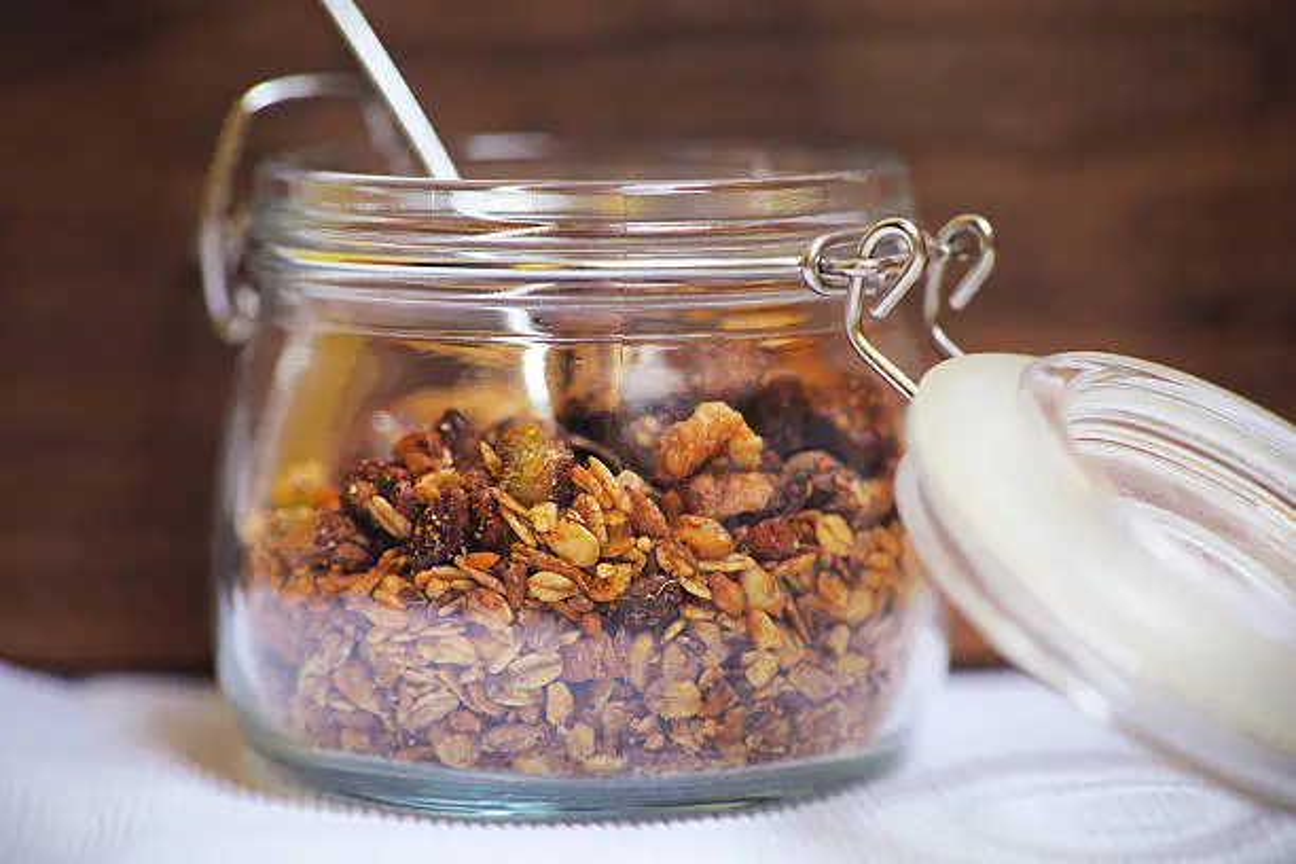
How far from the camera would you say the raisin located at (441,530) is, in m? Around 0.359 m.
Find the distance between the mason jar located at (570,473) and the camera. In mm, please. 357 mm, roughly.
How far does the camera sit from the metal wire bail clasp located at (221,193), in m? Its depth is about 0.408 m.
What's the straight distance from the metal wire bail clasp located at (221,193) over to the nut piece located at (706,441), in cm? Looks like 9.8 cm.
